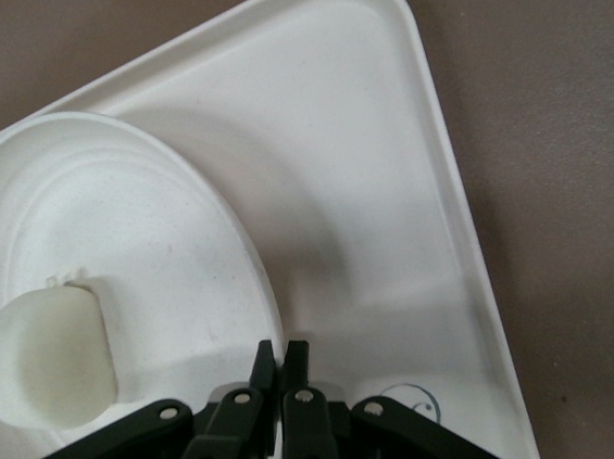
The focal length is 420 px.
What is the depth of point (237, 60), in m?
0.17
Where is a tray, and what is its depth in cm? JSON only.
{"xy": [353, 144], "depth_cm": 16.0}
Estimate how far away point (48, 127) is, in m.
0.18
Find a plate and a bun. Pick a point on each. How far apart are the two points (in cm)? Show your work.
Plate: at (157, 242), depth: about 18.9 cm
Bun: at (49, 356), depth: about 17.7 cm
Offset across the image: about 6.3 cm
Depth offset = 18.9 - 17.7 = 1.2 cm
Total distance = sqrt(offset across the image^2 + depth offset^2) = sqrt(6.3^2 + 1.2^2) = 6.4 cm
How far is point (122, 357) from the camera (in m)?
0.20
